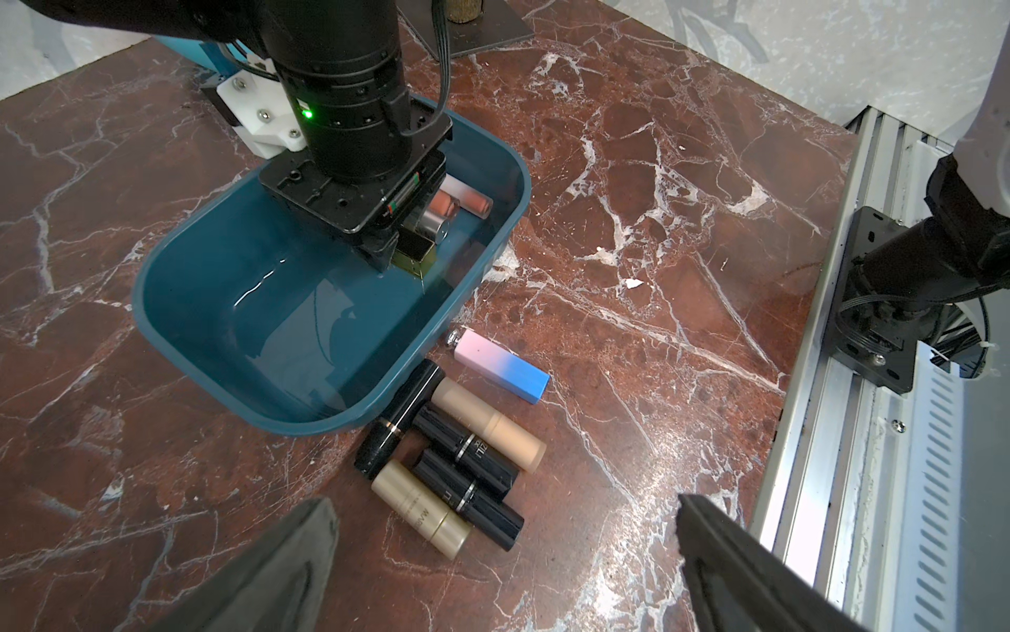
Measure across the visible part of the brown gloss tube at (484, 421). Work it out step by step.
Real span ≈ 8.3 cm
Edges: (436, 387), (539, 460)
Span in pixels = √((539 − 436)² + (460 − 387)²) = 126 px
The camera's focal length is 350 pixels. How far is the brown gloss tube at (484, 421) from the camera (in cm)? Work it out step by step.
Depth = focal length × real span ÷ span in pixels = 350 × 8.3 ÷ 126 = 23.1 cm
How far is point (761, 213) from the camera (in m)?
0.383
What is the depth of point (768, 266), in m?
0.352
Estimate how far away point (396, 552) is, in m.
0.218
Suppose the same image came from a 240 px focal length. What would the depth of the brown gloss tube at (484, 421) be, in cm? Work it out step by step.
Depth = focal length × real span ÷ span in pixels = 240 × 8.3 ÷ 126 = 15.8 cm
